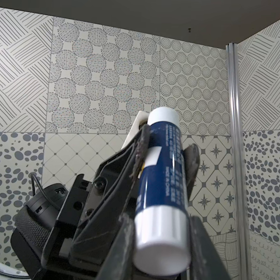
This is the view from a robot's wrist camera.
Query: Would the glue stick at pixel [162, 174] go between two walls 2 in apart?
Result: yes
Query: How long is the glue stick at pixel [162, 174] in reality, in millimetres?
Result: Maybe 90 mm.
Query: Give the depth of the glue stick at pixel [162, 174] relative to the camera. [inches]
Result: 3.9 in from the camera.
